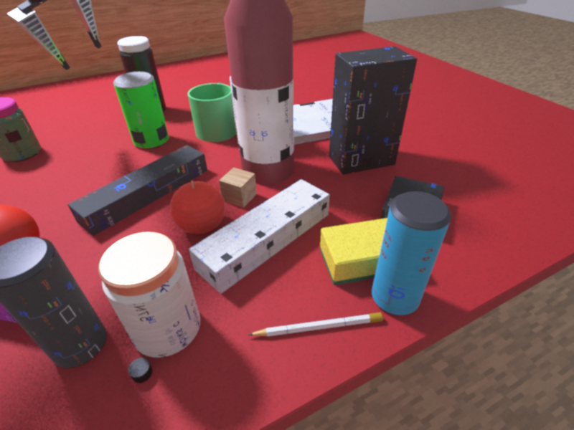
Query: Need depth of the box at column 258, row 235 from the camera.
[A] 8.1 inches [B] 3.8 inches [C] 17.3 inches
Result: [C] 17.3 inches
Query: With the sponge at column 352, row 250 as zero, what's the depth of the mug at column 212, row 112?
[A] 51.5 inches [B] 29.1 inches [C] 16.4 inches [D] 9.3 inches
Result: [D] 9.3 inches
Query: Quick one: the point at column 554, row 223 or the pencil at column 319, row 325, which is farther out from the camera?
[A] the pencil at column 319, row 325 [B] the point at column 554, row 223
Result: [B] the point at column 554, row 223
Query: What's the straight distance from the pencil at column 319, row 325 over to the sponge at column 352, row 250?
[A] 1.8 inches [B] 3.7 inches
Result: [B] 3.7 inches
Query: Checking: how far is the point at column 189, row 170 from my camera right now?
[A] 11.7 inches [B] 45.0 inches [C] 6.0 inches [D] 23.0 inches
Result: [D] 23.0 inches
